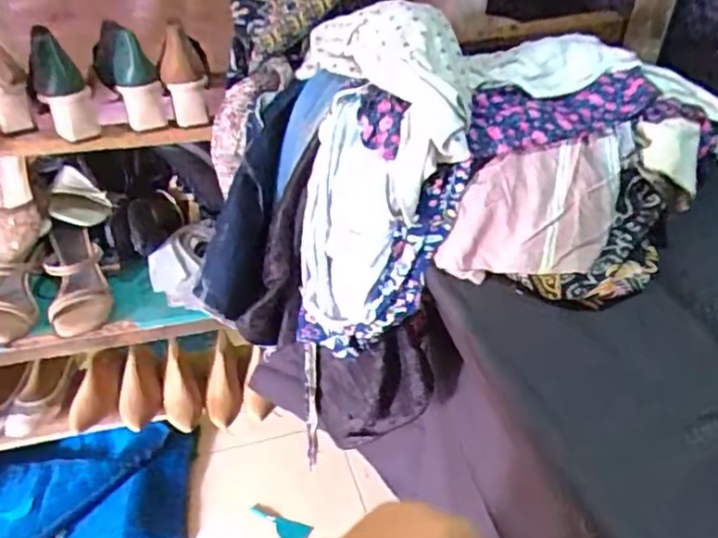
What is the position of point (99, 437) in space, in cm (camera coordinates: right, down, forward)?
(-56.9, 37.2, 141.5)

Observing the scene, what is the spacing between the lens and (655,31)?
1.17 meters

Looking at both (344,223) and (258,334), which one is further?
(258,334)

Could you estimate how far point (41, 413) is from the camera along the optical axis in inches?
50.68

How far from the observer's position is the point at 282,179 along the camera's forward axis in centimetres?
81.1

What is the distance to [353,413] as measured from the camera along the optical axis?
35.46 inches

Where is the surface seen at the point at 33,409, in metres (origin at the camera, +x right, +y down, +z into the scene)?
(-0.640, 0.279, 1.279)

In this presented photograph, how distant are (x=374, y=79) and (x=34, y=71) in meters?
0.49

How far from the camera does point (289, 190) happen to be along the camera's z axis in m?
0.80

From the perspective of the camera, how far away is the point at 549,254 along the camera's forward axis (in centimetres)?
65.1

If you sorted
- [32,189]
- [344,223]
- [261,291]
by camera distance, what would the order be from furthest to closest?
[32,189]
[261,291]
[344,223]

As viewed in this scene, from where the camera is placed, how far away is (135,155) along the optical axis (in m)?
1.09

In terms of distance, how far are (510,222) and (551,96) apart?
16.8 cm

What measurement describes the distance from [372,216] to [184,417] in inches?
30.41

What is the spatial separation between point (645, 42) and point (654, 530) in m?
0.95

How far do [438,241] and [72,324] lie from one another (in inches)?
24.14

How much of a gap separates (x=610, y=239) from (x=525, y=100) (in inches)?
6.91

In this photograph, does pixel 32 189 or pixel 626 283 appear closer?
pixel 626 283

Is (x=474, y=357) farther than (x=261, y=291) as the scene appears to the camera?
No

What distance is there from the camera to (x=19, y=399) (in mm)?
1280

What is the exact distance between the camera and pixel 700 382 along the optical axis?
56.6 cm

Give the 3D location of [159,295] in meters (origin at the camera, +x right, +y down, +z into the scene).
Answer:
(-0.305, 0.042, 1.001)

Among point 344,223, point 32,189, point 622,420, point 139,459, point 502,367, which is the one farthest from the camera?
point 139,459
